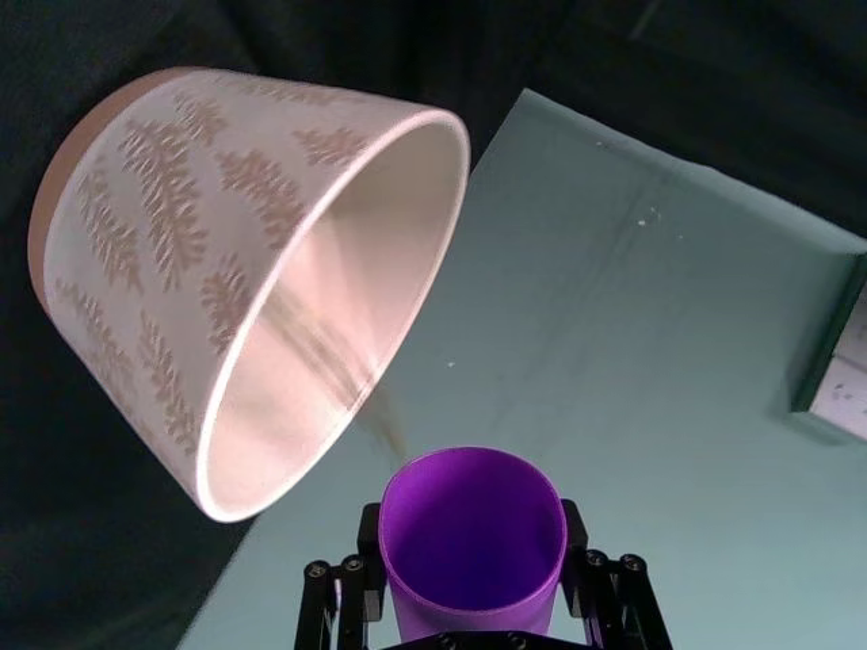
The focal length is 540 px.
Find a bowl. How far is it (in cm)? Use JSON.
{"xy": [164, 259], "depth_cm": 11.6}
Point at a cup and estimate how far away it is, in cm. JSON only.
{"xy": [473, 535], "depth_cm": 16.9}
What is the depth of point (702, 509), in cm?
69.4
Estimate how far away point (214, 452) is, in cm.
16.6
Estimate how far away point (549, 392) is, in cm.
73.6
